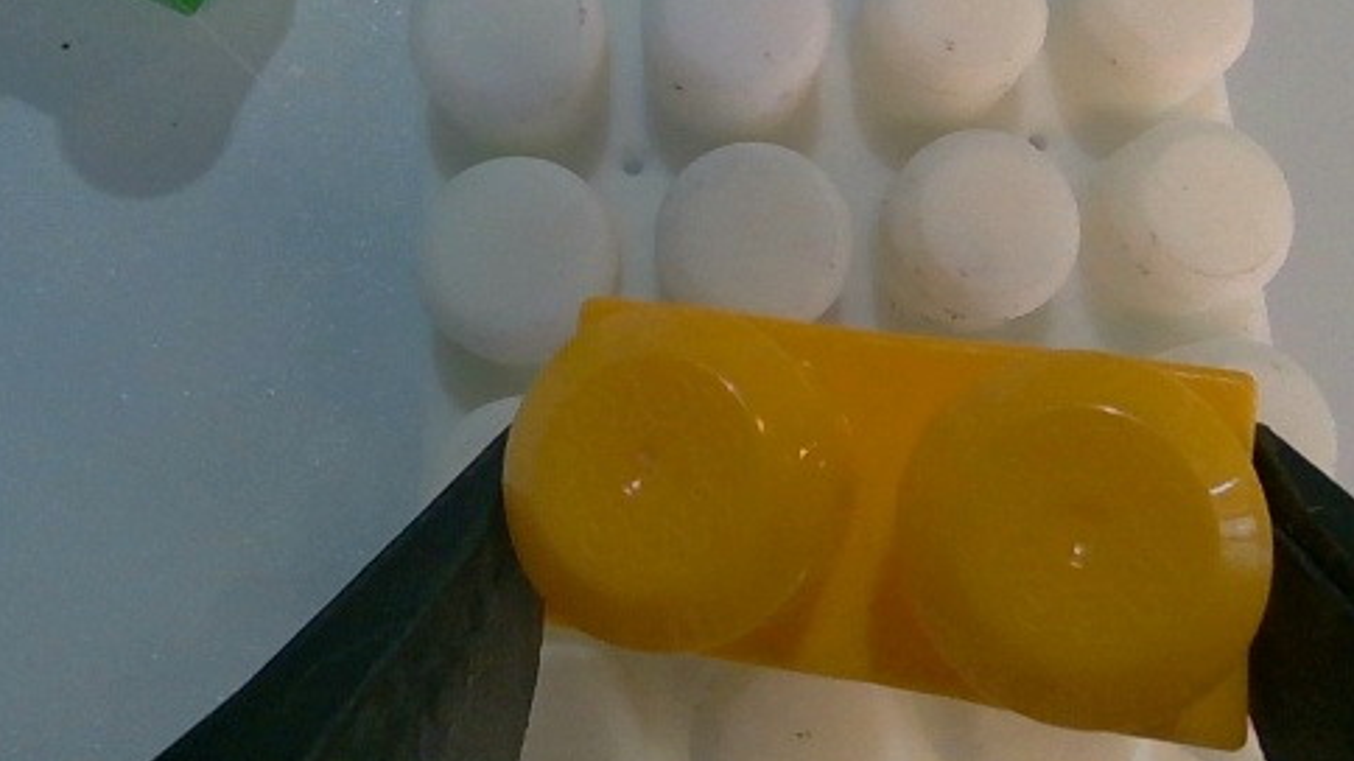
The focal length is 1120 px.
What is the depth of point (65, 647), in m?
0.157
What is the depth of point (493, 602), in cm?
8.1
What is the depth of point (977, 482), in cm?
8.0
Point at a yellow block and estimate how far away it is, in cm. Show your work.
Location: (980, 521)
Edges: (506, 457), (1268, 566)
Size in the image = sqrt((1268 - 506)**2 + (566 - 457)**2) = 770 px
Real size ~ 5.6 cm
Depth = focal length * real size / size in the image = 1120 * 5.6 / 770 = 8.1 cm
